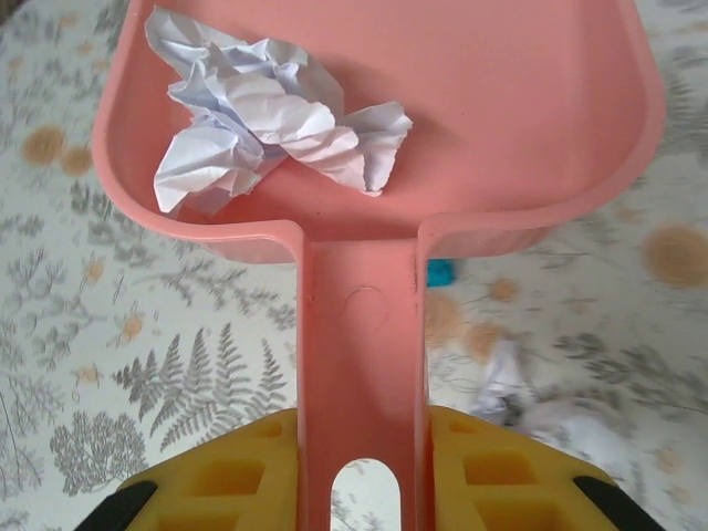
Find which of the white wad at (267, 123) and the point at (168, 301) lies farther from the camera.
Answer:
The point at (168, 301)
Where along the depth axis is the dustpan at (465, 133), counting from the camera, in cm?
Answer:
Roughly 13.0 cm
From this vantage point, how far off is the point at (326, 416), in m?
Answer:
Roughly 0.084 m
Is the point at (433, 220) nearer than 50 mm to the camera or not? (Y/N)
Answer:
N
